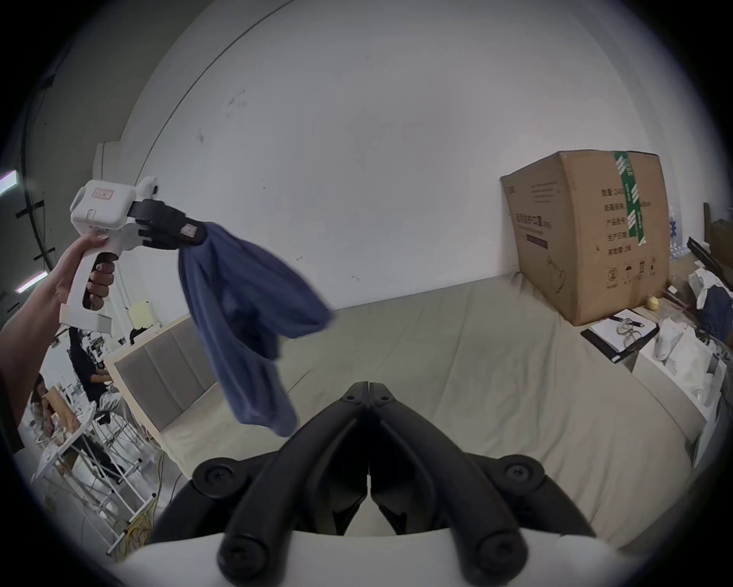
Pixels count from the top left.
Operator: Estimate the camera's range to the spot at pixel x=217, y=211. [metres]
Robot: 1.437
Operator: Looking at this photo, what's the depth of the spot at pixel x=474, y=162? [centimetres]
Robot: 87.0
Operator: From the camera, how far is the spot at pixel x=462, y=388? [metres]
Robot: 0.452
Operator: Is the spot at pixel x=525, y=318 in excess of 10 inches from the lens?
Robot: Yep
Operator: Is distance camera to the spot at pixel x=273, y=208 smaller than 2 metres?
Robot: Yep
